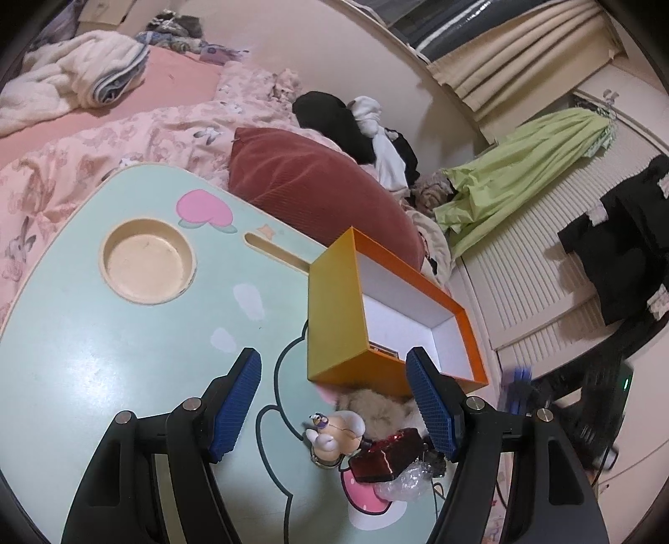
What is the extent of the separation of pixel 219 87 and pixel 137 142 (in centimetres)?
57.9

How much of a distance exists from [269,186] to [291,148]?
0.284 ft

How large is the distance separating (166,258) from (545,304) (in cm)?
105.6

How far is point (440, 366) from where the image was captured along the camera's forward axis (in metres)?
0.345

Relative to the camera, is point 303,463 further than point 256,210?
No

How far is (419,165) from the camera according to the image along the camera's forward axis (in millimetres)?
1297

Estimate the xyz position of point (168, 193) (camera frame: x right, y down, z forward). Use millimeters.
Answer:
(-158, -87, 197)

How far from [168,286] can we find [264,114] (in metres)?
0.650

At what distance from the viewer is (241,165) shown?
31.7 cm

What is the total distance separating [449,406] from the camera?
7.1 cm

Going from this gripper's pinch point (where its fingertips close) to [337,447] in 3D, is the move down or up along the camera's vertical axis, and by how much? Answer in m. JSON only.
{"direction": "down", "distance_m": 0.075}

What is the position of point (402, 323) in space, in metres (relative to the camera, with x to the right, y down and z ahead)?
(0.093, 0.052, 0.338)

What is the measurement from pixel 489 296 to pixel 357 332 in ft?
3.201

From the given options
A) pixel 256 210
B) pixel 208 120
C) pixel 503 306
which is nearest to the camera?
pixel 256 210

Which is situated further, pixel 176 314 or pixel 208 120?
pixel 208 120

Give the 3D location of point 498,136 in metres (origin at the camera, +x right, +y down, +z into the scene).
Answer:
(0.892, -0.808, 1.016)

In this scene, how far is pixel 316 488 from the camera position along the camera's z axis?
14.4cm

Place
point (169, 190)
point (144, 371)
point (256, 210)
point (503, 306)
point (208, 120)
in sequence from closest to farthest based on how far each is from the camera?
point (144, 371) → point (169, 190) → point (256, 210) → point (208, 120) → point (503, 306)

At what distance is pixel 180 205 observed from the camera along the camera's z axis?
0.201 meters

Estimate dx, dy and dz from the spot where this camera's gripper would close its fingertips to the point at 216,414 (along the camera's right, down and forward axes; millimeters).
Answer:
(-36, 5, -64)

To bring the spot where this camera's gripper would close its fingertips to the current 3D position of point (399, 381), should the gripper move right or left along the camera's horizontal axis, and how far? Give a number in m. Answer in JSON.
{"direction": "right", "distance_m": 0.053}

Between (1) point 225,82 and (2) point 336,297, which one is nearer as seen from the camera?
(2) point 336,297

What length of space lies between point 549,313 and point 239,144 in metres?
1.039

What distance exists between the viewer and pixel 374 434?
6.88 inches

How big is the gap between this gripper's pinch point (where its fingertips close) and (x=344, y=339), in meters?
0.052

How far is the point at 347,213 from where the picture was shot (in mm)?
320

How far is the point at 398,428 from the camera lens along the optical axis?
0.188 m
